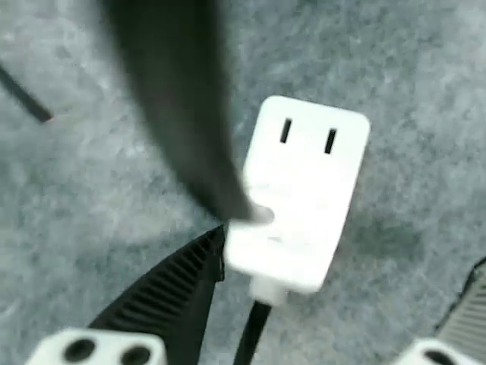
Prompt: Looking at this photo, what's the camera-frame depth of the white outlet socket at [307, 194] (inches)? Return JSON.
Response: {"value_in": 3.8}

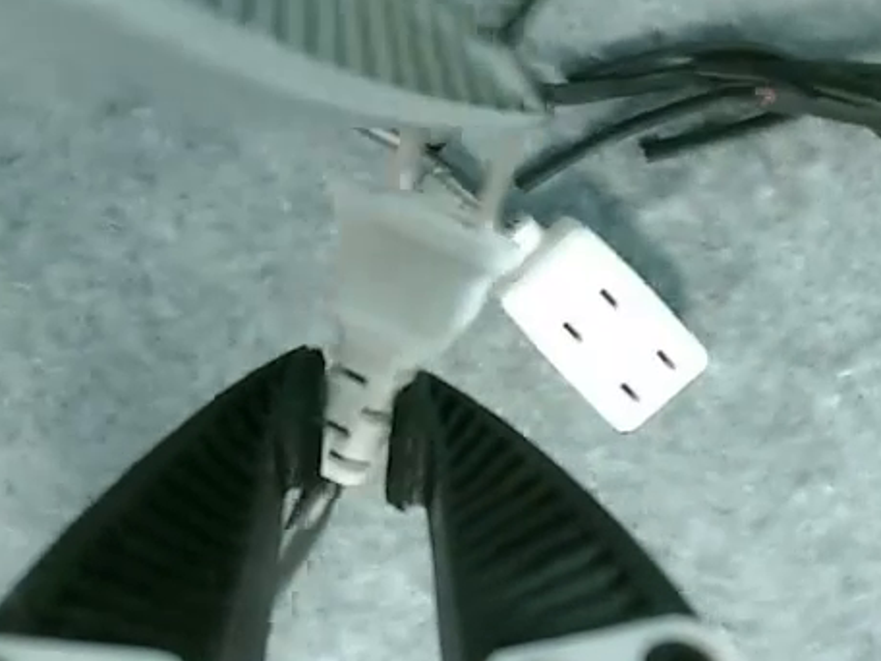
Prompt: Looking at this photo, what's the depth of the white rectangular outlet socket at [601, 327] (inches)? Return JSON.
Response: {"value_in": 8.2}

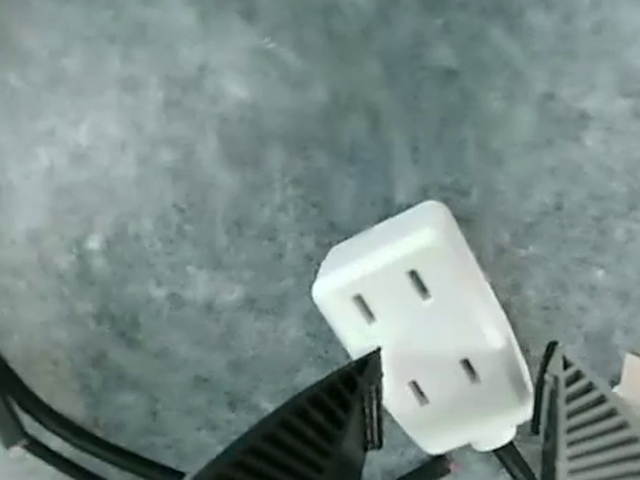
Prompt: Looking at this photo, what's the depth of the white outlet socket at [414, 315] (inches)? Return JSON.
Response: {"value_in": 4.7}

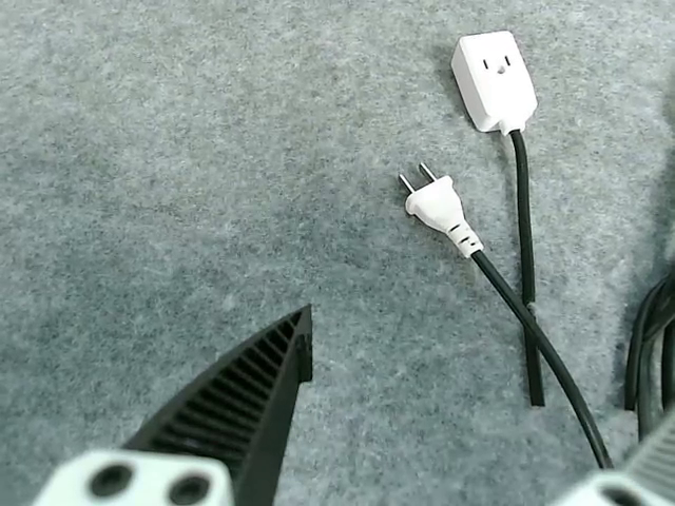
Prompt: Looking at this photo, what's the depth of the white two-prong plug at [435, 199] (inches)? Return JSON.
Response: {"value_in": 8.6}

